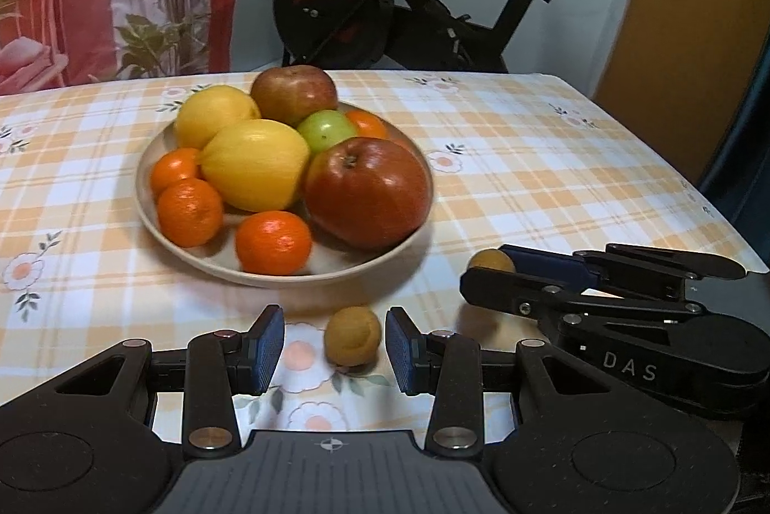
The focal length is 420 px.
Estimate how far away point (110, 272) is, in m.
0.22
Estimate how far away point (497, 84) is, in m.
0.49
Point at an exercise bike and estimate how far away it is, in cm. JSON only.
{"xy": [336, 15], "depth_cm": 126.6}
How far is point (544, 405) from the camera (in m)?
0.07
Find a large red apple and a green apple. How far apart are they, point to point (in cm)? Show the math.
Large red apple: pixel (367, 188), depth ≈ 21.1 cm
Green apple: pixel (327, 128), depth ≈ 26.2 cm
Gap in the image plane ≈ 4.7 cm
Depth gap = 26.2 - 21.1 = 5.1 cm
Total distance = √(gap in the image plane² + depth gap²) = √(4.7² + 5.1²) = 6.9 cm
